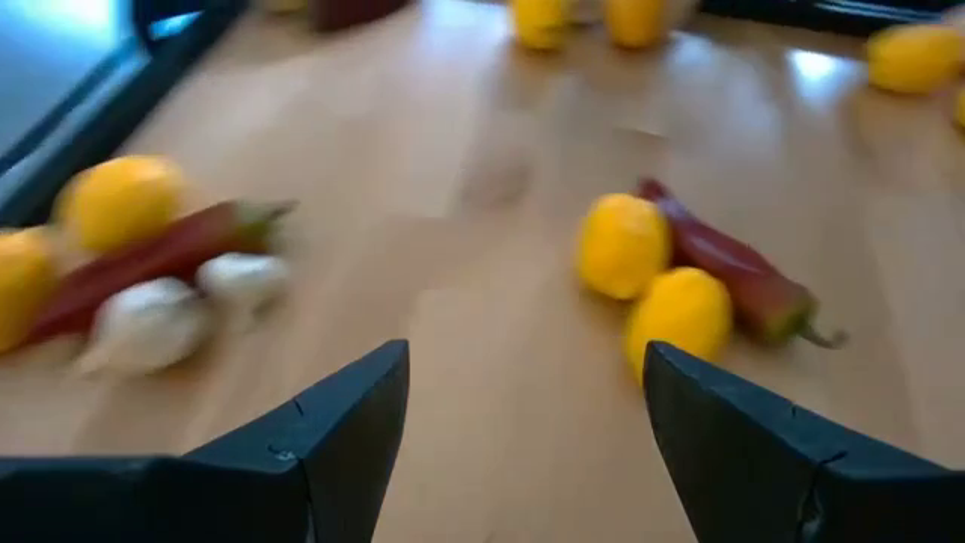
The horizontal direction the small white garlic bulb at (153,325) must move in the image to reach the pepper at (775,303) is right.
If the lemon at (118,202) were picked up and set down at the pepper, it would have traveled across the image to the right.
the on-screen vertical direction for getting the pepper to the lemon is up
Sliding the lemon over to the small white garlic bulb would move it in the image in this vertical direction: down.
